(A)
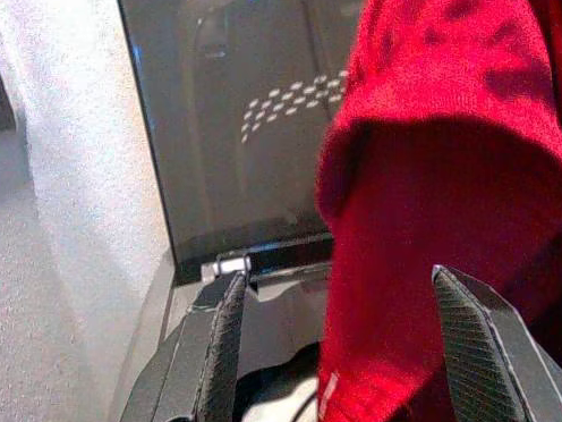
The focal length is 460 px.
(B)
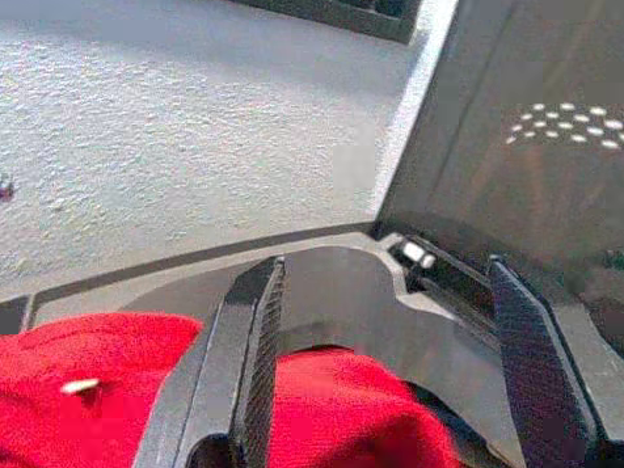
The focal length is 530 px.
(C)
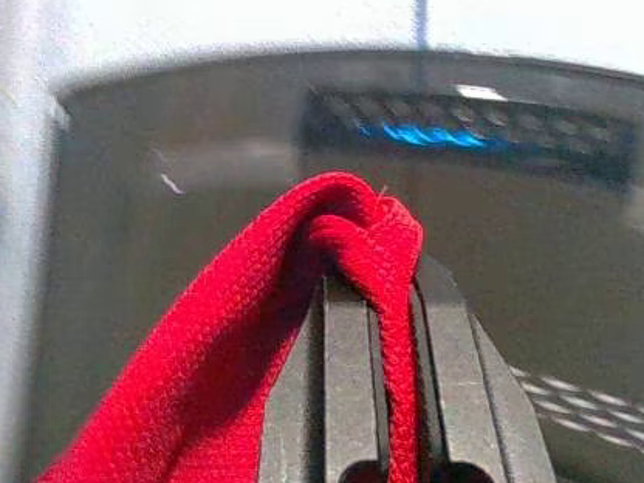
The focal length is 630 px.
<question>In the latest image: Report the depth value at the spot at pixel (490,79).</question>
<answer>281 mm</answer>
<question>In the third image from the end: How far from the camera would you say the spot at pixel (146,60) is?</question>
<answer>417 mm</answer>
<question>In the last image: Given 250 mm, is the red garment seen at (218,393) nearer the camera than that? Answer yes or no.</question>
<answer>yes</answer>
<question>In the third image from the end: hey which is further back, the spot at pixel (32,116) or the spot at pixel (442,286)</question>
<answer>the spot at pixel (32,116)</answer>
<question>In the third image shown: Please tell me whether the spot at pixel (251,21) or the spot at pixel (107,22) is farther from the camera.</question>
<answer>the spot at pixel (107,22)</answer>
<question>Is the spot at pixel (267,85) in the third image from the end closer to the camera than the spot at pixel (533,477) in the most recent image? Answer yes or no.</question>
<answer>no</answer>
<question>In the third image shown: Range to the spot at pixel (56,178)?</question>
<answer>352 mm</answer>
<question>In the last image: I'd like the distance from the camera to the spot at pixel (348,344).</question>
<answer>79 mm</answer>
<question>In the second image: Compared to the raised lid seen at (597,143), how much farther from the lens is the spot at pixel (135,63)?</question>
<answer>136 mm</answer>
